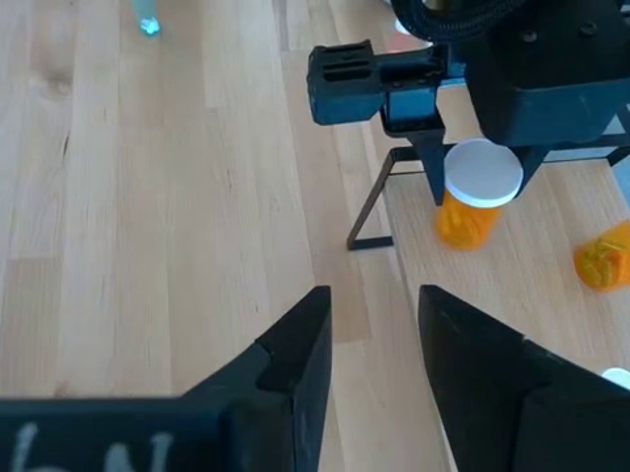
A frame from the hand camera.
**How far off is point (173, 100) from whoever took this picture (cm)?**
Point (173, 100) sits about 49.1 cm away.

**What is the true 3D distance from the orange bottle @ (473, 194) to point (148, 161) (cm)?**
I'd say 35.0 cm.

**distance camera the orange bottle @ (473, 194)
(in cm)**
23.6 cm, roughly.

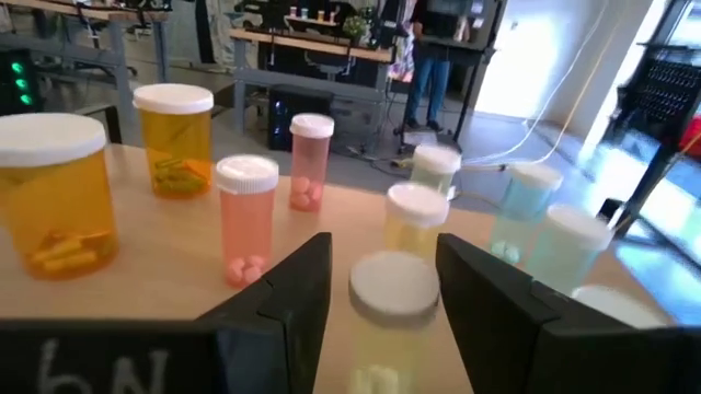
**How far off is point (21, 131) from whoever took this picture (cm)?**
Point (21, 131) sits about 14.6 cm away.

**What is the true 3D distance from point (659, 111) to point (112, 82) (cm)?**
I'd say 399.5 cm.

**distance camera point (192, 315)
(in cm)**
15.3 cm, roughly.

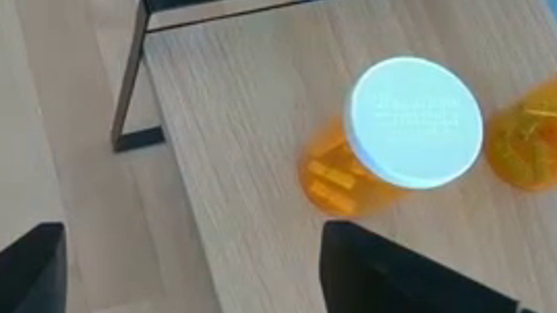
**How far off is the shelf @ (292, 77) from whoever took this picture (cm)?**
The shelf @ (292, 77) sits about 30.5 cm away.

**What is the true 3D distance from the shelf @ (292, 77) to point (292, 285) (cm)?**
I'd say 9.1 cm.

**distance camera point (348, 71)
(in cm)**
31.4 cm, roughly.

